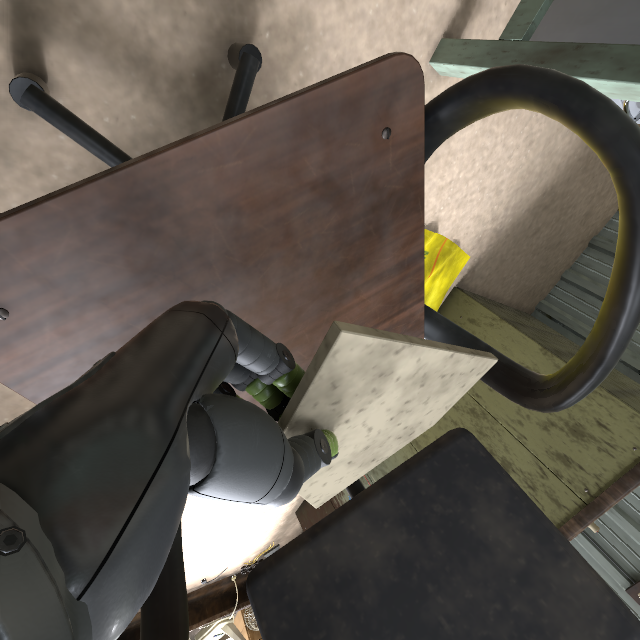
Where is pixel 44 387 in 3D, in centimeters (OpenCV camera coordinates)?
(-23.7, 5.8, 29.7)

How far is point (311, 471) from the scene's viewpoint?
0.462ft

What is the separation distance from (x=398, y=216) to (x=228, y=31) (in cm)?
47.1

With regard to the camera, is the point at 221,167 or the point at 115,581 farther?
the point at 221,167

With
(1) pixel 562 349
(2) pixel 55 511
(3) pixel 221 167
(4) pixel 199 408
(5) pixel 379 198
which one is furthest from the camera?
(1) pixel 562 349

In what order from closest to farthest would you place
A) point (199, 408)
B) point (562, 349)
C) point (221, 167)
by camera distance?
1. point (199, 408)
2. point (221, 167)
3. point (562, 349)

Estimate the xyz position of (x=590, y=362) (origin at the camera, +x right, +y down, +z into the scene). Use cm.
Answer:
(27.6, 4.3, 35.2)

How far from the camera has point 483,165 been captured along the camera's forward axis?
3.377ft

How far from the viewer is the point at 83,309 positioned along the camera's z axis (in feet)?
0.902

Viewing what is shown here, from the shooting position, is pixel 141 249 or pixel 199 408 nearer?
pixel 199 408

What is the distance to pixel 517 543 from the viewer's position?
0.440 meters

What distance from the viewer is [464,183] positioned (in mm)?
1035

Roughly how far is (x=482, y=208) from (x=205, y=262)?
1.104 m

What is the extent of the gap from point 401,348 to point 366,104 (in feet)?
0.751

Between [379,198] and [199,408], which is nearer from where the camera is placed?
[199,408]

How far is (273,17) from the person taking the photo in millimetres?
585

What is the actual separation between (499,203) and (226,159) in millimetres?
1168

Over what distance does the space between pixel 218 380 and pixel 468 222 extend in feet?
3.976

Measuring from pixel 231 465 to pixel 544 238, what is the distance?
5.617ft

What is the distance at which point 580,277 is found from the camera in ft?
5.527

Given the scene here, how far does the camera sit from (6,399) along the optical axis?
0.746m

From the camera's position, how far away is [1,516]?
0.169 ft

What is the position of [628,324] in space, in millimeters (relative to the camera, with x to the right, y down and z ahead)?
(267, 4, 299)
